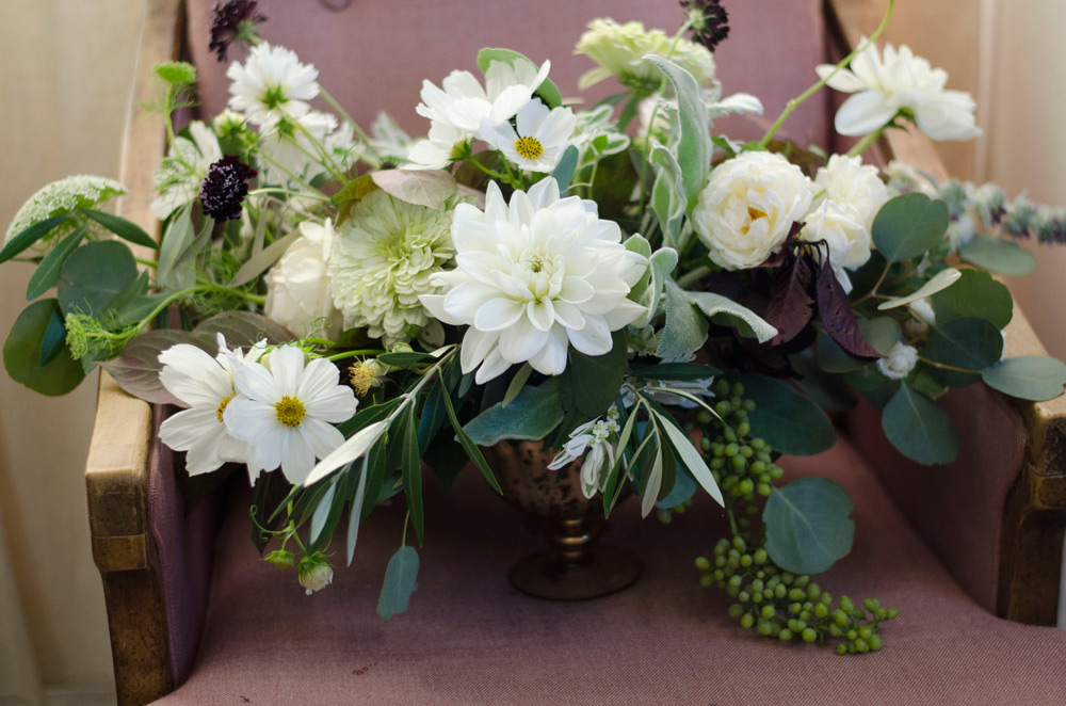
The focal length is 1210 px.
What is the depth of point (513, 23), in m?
0.953
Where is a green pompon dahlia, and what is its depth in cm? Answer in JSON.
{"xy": [390, 267], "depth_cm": 65.0}
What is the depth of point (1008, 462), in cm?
70.5
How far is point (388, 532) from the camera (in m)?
0.830
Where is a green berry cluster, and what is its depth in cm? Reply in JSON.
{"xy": [747, 552], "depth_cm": 74.2}
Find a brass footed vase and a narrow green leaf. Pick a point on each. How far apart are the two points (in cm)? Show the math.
Brass footed vase: pixel (562, 527), depth ≈ 76.4 cm
Narrow green leaf: pixel (413, 476), depth ≈ 62.5 cm
Offset in the image plane ≈ 9.3 cm
Depth offset = 76.4 − 62.5 = 13.9 cm
Distance = √(offset in the image plane² + depth offset²) = √(9.3² + 13.9²) = 16.7 cm
